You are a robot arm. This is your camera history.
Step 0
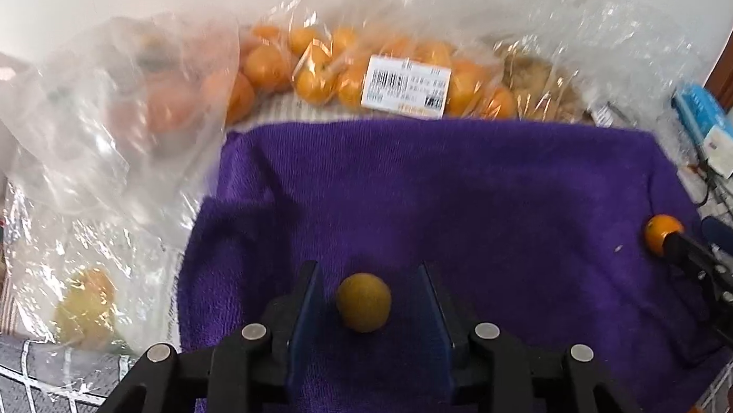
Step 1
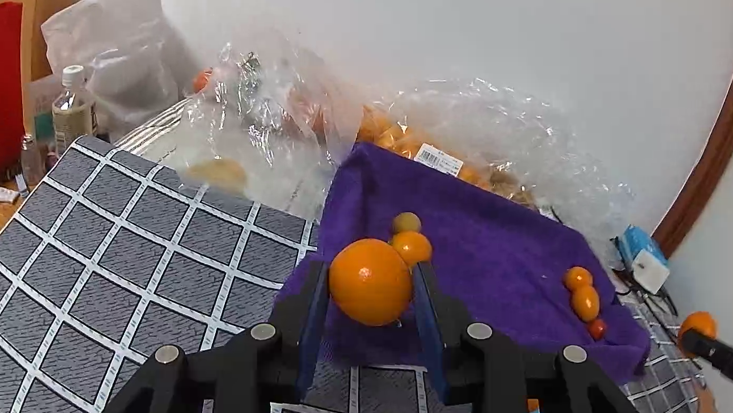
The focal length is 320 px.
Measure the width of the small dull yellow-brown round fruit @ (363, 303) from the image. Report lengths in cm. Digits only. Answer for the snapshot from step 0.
2.4

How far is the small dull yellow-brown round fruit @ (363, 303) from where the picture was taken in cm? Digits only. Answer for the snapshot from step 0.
12.7

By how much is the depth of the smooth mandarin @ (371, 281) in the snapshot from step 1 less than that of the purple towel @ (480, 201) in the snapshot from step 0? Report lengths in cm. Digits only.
8.0

